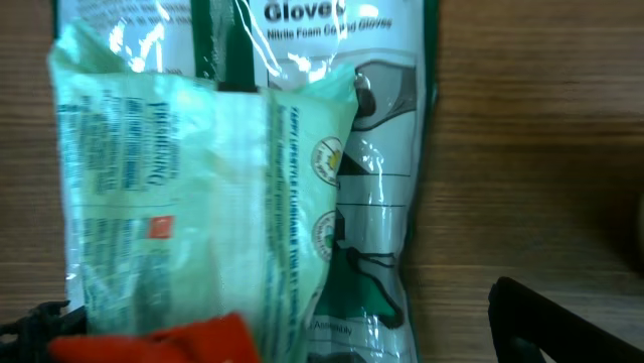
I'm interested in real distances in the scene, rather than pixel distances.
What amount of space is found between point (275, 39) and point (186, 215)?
0.064 m

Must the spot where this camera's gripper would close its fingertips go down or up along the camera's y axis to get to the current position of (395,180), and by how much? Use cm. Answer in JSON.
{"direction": "up", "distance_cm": 3.4}

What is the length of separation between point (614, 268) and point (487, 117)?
7.0 centimetres

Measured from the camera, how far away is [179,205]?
0.245ft

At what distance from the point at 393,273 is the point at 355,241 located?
17 mm

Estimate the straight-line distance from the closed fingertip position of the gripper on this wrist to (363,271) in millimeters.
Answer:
18

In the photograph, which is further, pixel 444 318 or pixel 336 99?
pixel 444 318

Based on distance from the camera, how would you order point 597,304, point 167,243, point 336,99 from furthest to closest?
point 597,304 → point 336,99 → point 167,243

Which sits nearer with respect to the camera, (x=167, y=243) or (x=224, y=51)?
(x=167, y=243)

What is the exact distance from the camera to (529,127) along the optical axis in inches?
4.50

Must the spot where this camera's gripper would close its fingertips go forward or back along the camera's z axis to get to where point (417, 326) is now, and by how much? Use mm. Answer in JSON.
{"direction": "forward", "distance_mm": 27}

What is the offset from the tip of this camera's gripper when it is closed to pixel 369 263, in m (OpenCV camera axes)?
(0.016, -0.007, 0.010)

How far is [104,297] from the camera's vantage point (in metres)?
0.072

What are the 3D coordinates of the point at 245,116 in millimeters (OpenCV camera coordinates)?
(-18, -16, 77)

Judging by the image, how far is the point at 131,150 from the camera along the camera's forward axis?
0.246 ft

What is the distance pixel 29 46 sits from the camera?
128 mm

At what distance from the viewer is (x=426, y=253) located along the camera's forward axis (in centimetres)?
12.0

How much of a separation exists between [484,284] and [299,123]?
0.091 metres

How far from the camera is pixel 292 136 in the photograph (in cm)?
8.2

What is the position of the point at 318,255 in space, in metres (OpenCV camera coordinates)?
(-0.001, 0.019, 0.083)

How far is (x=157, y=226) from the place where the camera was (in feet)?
0.242

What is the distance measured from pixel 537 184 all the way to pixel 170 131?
11.9 centimetres

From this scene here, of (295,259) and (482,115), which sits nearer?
(295,259)

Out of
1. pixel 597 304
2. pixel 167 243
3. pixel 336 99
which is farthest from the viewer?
pixel 597 304

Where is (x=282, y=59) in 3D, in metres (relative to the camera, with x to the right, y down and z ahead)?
(-0.013, -0.040, 0.107)

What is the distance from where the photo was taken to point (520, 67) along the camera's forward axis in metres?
0.113

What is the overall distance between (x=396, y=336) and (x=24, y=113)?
16.5cm
